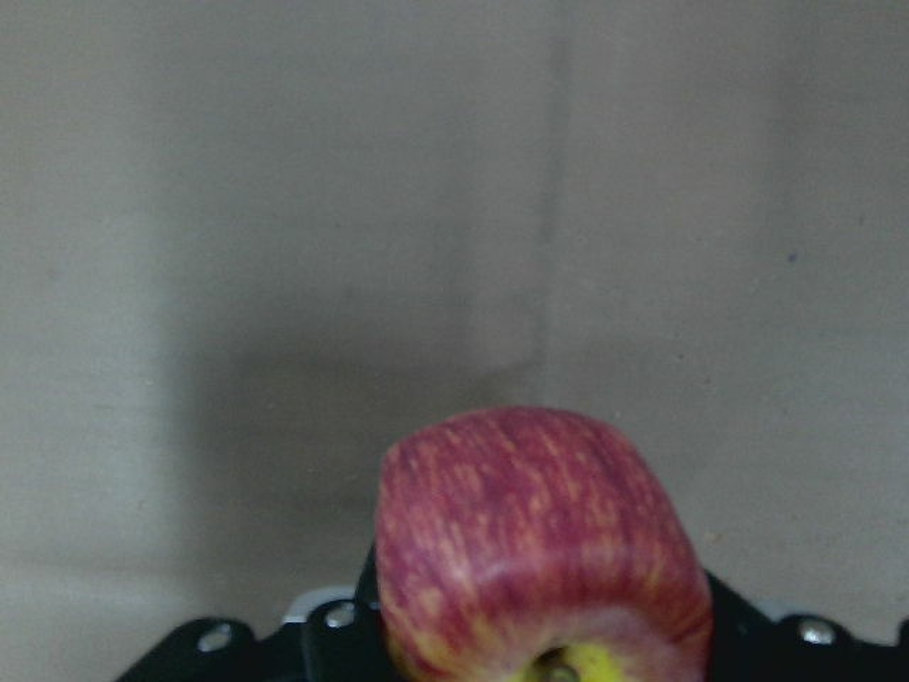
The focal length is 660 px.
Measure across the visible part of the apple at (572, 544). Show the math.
Actual size ≈ 6.0 cm
Opposite edges: (377, 544), (689, 544)
Size in pixels = 689 - 377 = 312 px
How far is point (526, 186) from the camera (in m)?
0.157
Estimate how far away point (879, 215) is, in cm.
15.6
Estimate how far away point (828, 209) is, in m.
0.156
